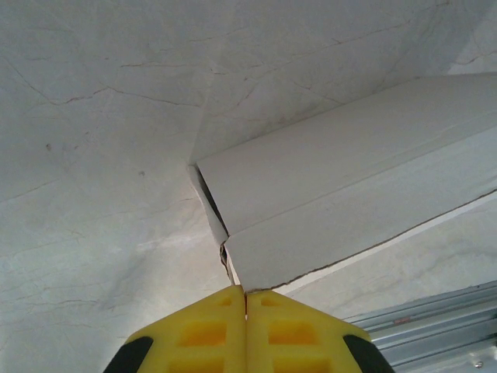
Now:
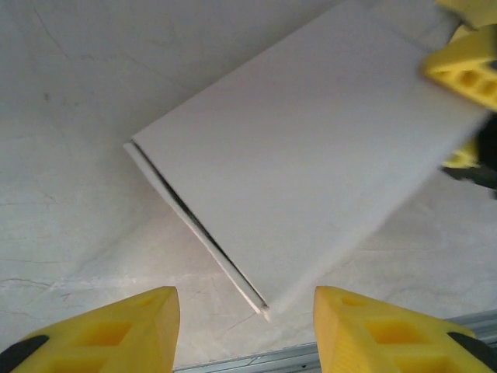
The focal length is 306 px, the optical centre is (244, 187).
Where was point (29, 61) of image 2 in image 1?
[23, 118]
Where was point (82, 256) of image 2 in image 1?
[117, 275]
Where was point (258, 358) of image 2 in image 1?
hidden
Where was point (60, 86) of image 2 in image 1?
[56, 134]
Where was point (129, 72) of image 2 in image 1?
[115, 103]
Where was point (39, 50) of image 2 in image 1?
[29, 105]
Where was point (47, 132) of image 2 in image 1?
[58, 178]
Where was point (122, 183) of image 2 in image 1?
[136, 209]
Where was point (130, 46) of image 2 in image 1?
[110, 76]
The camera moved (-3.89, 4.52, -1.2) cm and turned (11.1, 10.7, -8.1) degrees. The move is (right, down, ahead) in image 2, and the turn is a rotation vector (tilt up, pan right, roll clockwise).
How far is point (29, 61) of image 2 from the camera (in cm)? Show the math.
Match in image 1: (23, 118)
Lens distortion: small
Corrected for the turn = (23, 118) rotated by (-11.1, -10.7, 8.1) degrees = (-57, 134)
Disparity in x = -57 - 29 = -86 px
Pixels from centre = -57 - 244 = -301 px
Depth = (focal length * move right - pixels from centre * move ahead) / disparity = (306 * (-3.89) - (-301) * (-1.2)) / (-86) = (-1190.34 - 361.2) / (-86) = -1551.54 / (-86) = 18.0 cm
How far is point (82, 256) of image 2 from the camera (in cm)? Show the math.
Match in image 1: (117, 275)
Lens distortion: small
Corrected for the turn = (117, 275) rotated by (-11.1, -10.7, 8.1) degrees = (11, 331)
Disparity in y = 331 - 256 = 75 px
Pixels from centre = 331 - 187 = 144 px
Depth = (focal length * move down - pixels from centre * move ahead) / disparity = (306 * 4.52 - 144 * (-1.2)) / 75 = (1383.12 - (-172.8)) / 75 = 1555.92 / 75 = 20.7 cm
